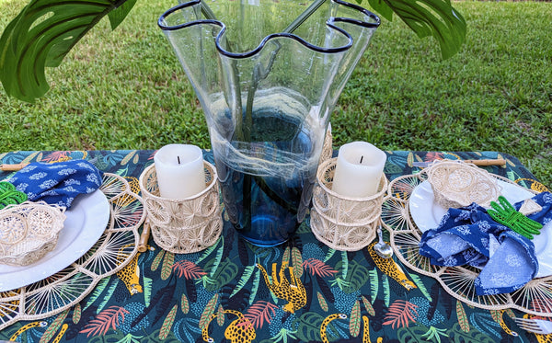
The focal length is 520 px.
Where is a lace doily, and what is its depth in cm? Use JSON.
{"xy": [462, 184], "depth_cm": 86.3}
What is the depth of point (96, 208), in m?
0.814
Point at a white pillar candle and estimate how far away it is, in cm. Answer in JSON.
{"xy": [358, 169], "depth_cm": 73.4}
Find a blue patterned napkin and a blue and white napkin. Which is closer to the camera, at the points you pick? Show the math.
Blue patterned napkin: at (57, 181), depth ≈ 81.3 cm
Blue and white napkin: at (486, 246), depth ≈ 72.2 cm
Comparison: 72.2 < 81.3
Closer: blue and white napkin
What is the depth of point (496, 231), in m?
0.736
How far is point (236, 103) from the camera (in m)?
0.684
